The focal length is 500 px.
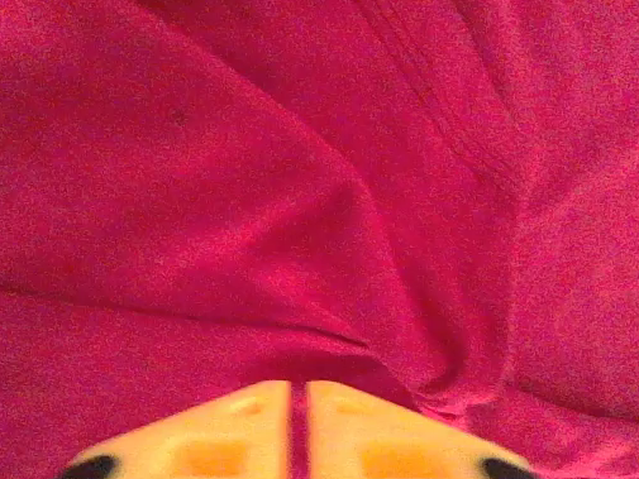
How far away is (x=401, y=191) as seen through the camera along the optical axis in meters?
0.143

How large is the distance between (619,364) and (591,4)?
0.164 meters

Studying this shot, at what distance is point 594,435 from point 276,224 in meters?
0.191

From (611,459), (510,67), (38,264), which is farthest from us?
(611,459)

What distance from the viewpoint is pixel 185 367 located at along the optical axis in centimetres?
11.8

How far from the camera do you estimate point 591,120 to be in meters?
0.181

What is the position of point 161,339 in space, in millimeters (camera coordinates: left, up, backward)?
(37, -23, -114)

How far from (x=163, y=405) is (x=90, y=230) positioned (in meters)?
0.047

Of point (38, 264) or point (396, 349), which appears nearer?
point (38, 264)

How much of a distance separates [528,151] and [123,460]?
15.3cm

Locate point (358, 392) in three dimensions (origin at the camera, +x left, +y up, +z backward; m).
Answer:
(-0.007, -0.026, -0.084)

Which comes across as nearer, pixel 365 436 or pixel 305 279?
pixel 365 436

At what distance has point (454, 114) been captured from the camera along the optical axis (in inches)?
5.75

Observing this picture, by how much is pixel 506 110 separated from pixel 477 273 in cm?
5.1

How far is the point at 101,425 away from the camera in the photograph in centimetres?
11.1

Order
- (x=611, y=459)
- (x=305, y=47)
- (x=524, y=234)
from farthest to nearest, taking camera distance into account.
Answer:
(x=611, y=459) > (x=524, y=234) > (x=305, y=47)

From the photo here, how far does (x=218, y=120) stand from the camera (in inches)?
4.25

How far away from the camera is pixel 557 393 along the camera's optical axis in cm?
21.6

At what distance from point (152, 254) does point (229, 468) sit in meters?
0.053

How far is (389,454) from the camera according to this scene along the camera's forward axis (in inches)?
2.83

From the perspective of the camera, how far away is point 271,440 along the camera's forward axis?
0.068 metres

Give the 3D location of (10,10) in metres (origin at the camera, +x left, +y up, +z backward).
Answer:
(0.054, 0.040, -0.084)
